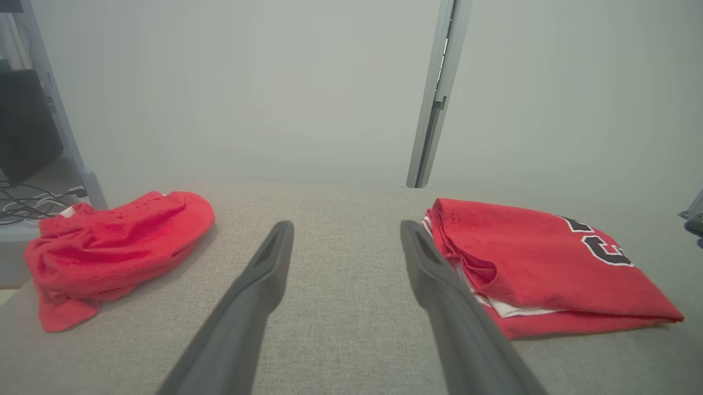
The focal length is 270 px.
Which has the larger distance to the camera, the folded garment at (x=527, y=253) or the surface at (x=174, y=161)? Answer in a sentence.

Of the two, the folded garment at (x=527, y=253) and the surface at (x=174, y=161), the farther is the surface at (x=174, y=161).

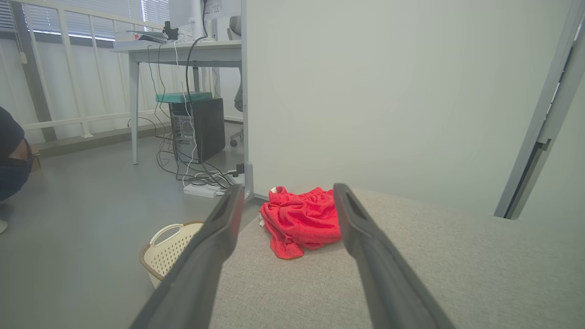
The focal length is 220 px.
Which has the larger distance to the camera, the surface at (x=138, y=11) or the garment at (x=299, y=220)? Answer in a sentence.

Of the two, the surface at (x=138, y=11) and the garment at (x=299, y=220), the farther is the surface at (x=138, y=11).

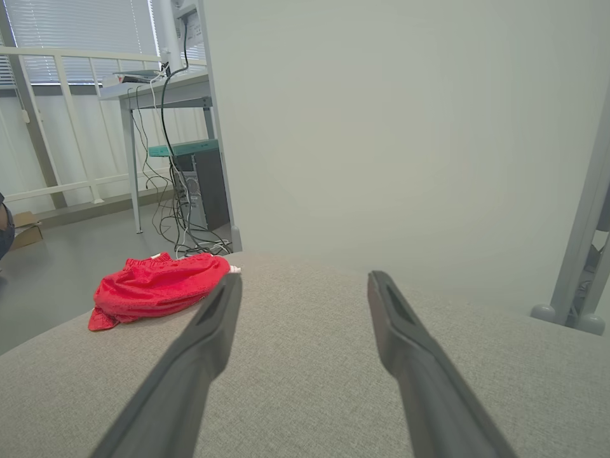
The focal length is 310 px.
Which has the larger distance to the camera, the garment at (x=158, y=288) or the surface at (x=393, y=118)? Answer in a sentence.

Of the two, the garment at (x=158, y=288) and the surface at (x=393, y=118), the farther is the surface at (x=393, y=118).

